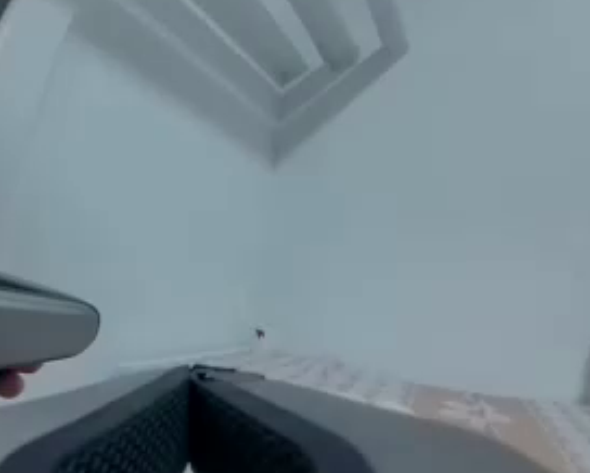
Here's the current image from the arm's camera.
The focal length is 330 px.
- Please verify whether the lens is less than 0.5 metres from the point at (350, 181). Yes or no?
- No
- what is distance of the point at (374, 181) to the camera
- The camera is 114.5 centimetres from the point at (374, 181).
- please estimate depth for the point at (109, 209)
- Roughly 64.3 centimetres from the viewpoint.
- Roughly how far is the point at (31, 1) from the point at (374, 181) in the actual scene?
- ~109.4 centimetres
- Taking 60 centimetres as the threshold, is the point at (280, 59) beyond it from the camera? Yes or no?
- Yes
